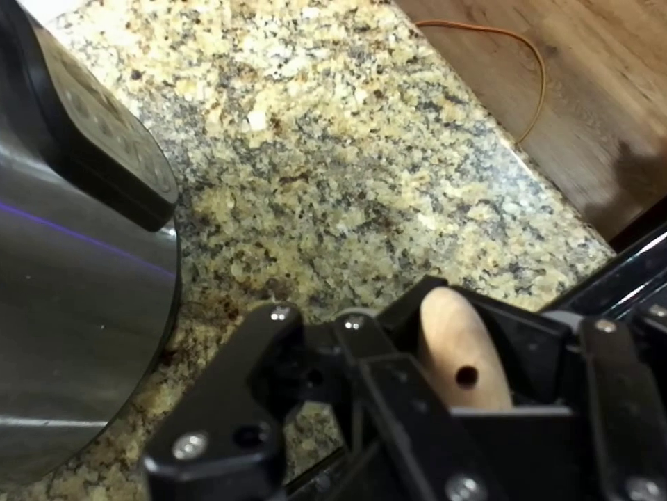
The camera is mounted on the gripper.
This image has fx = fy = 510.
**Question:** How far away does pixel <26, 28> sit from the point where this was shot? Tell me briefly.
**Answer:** Around 19.3 cm.

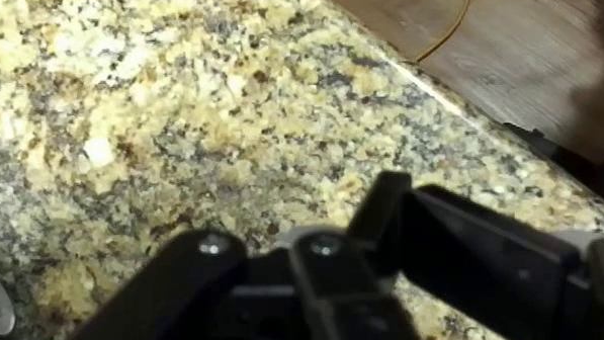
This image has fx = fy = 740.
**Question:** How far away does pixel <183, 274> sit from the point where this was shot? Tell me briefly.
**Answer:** Around 11.7 cm.

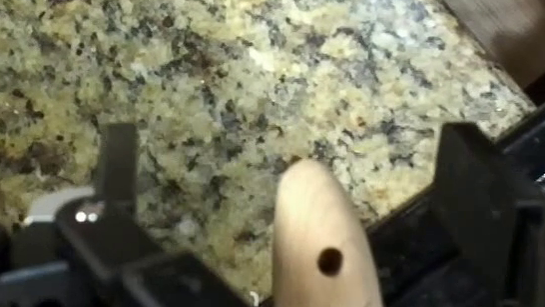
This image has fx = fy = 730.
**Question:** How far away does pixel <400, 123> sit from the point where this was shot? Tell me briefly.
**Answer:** Around 31.5 cm.

